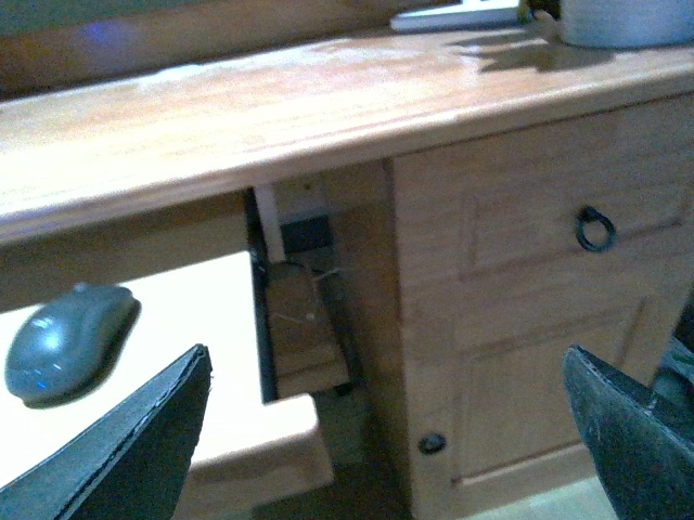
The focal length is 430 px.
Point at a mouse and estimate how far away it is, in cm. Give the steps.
Position in the image: (71, 341)
Endpoints: (23, 400), (107, 285)
Apparent size = √((107 - 23)² + (400 - 285)²) = 142 px
Actual size ≈ 8.0 cm
Distance from the camera = focal length · actual size / apparent size = 430 · 8.0 / 142 = 24.2 cm
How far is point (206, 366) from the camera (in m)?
0.099
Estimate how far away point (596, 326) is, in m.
0.538
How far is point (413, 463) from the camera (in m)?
0.626
